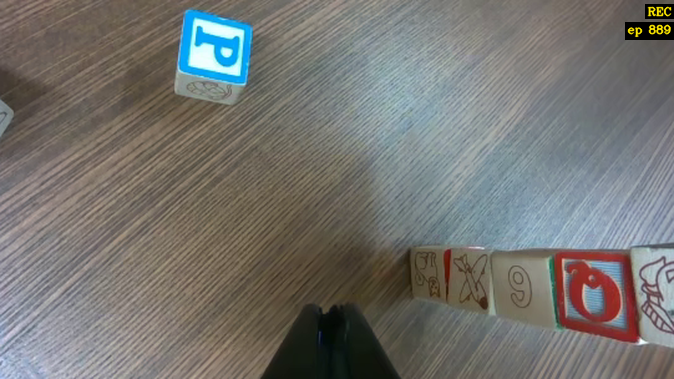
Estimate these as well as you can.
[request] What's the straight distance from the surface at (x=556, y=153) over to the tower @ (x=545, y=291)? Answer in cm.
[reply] That's roughly 17.9 centimeters.
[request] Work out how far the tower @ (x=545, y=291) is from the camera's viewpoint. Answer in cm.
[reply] 16.3 centimeters.
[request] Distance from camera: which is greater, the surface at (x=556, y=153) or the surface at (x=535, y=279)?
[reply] The surface at (x=556, y=153) sits farther back.
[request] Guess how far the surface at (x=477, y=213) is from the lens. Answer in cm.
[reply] 26.8 centimeters.
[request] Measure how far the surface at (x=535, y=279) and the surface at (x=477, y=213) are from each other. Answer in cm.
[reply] That's roughly 10.3 centimeters.
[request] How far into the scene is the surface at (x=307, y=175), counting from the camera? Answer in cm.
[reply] 22.0 centimeters.
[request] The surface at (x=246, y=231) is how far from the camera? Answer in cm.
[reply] 20.4 centimeters, roughly.
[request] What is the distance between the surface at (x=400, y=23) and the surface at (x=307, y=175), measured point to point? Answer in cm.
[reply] 12.1 centimeters
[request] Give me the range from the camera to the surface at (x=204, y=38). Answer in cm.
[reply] Looks like 17.5 centimeters.
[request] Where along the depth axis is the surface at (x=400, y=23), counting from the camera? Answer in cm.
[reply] It's roughly 25.8 centimeters from the lens.
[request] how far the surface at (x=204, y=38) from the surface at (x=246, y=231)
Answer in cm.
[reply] About 9.3 centimeters.
